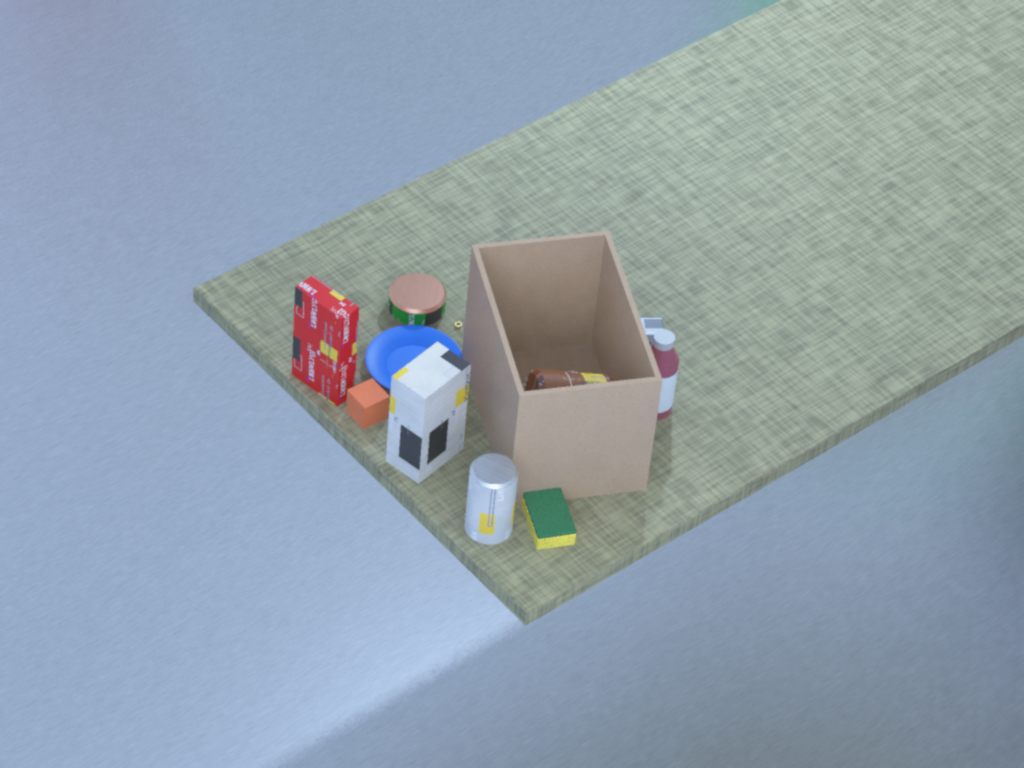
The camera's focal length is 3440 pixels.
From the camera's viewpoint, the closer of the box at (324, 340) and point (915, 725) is the box at (324, 340).
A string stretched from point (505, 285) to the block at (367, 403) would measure 0.26 m.
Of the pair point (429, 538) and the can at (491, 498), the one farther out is point (429, 538).
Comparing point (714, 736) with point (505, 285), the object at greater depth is point (714, 736).
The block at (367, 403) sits 4.84 m from the camera.
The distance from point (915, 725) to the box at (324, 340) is 1.48 m.
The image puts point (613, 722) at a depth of 5.73 m.
